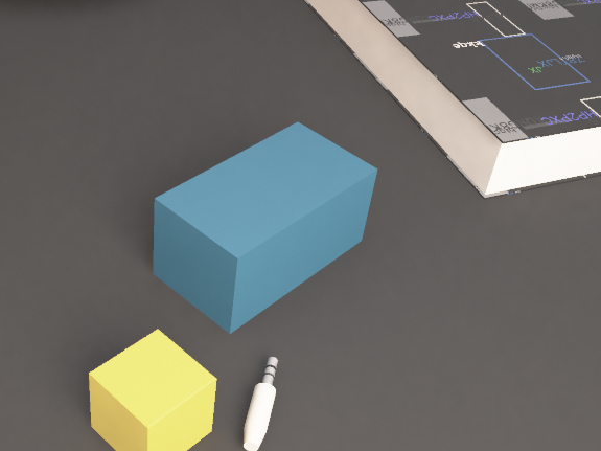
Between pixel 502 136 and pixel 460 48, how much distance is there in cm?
7.6

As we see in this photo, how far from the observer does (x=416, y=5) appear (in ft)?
1.528

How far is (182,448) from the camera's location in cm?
27.0

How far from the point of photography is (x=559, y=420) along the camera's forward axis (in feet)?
0.993

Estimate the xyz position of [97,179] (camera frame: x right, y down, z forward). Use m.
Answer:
(-0.087, -0.020, 0.371)

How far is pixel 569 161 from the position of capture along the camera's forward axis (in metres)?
0.406

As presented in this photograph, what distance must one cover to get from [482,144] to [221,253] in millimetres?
151

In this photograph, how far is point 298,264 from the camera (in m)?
0.327

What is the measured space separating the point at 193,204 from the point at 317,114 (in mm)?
139

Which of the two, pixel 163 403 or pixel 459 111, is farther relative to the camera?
pixel 459 111

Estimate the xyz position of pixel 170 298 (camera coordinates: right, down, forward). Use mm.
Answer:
(-48, 27, 323)

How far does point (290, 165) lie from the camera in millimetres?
333

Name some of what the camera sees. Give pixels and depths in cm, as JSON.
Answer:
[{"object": "block", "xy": [152, 402], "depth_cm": 25.3}, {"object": "plug", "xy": [260, 408], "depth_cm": 28.1}]

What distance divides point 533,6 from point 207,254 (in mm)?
275

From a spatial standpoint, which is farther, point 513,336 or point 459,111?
point 459,111

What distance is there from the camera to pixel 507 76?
41.8cm

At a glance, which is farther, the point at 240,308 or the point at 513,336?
the point at 513,336

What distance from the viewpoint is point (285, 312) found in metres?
0.325
